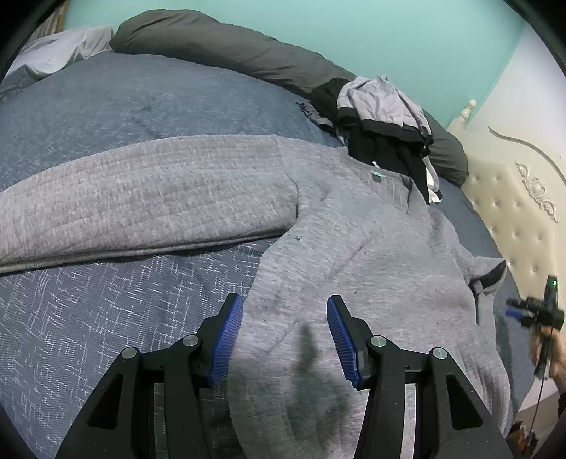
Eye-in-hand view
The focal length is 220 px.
For this photo, is pixel (196,151) or pixel (223,412) closer to the camera?
(a) pixel (196,151) (b) pixel (223,412)
Answer: b
What depth would a depth sensor at the camera report for pixel (293,169)?
(a) 27.6 cm (b) 17.0 cm (c) 10.5 cm
Answer: a
What depth does the camera see pixel (185,69) at?
(a) 44.8 cm (b) 22.6 cm
Answer: a
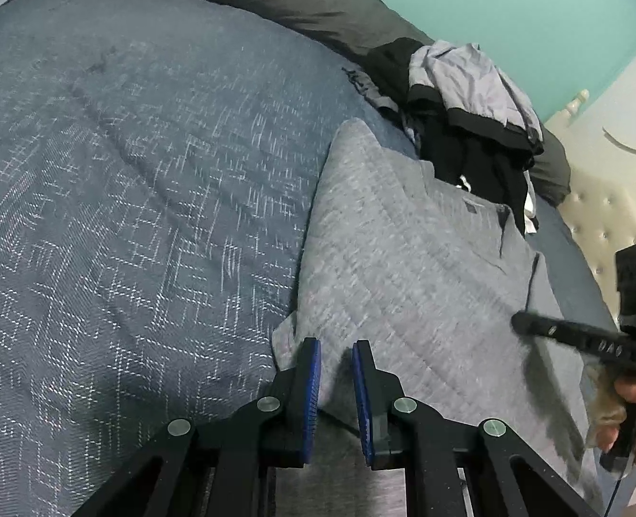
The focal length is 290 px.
For this photo, is pixel (413,342) or pixel (168,295) closer to the camera?
(a) pixel (168,295) (b) pixel (413,342)
Answer: a
What depth would a depth sensor at the camera report for pixel (499,115)?
(a) 22.5 cm (b) 36.6 cm
Answer: b
What depth does the camera see pixel (561,174) at?
(a) 41.7 cm (b) 78.6 cm (c) 22.1 cm (d) 148.4 cm
Answer: b
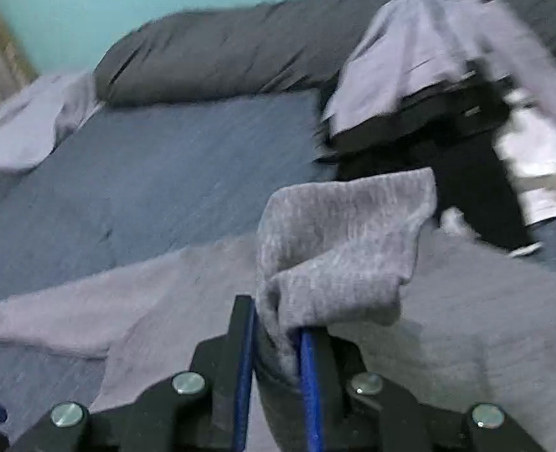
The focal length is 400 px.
For this photo, is pixel (174,75) or pixel (481,174) closer to the camera?
(a) pixel (174,75) (b) pixel (481,174)
Answer: b
What depth would a depth sensor at the camera report for pixel (444,52)?
(a) 61.1 cm (b) 40.8 cm
Answer: b
What depth does the camera see pixel (379,137) at?
(a) 30.6 cm (b) 46.5 cm (c) 20.1 cm
Answer: b
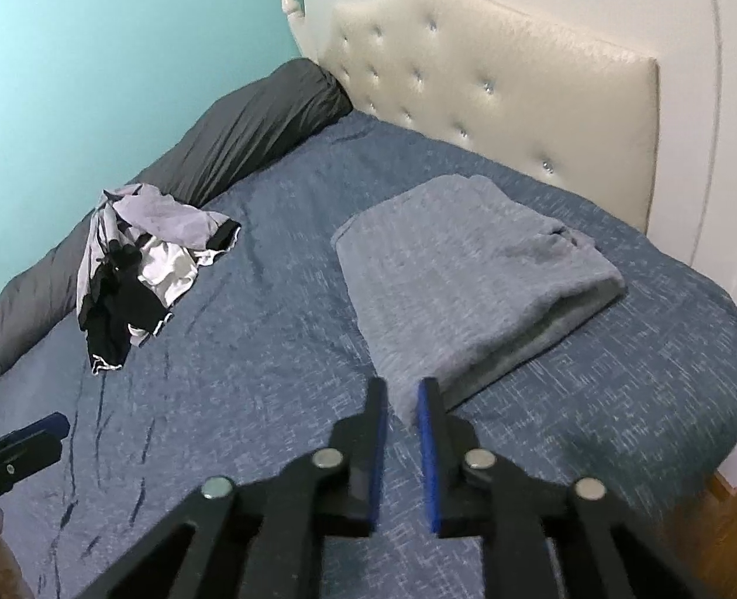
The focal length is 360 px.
For this photo, is pixel (115,233) or pixel (601,469) closer to the camera?
(a) pixel (115,233) (b) pixel (601,469)
Answer: b
What depth would a depth sensor at the camera report for pixel (448,116)?
(a) 54.9 cm (b) 25.7 cm
Answer: a
What depth does the camera see pixel (392,59) at?
(a) 9.4 cm (b) 17.3 cm (c) 31.6 cm (d) 58.0 cm
Answer: d
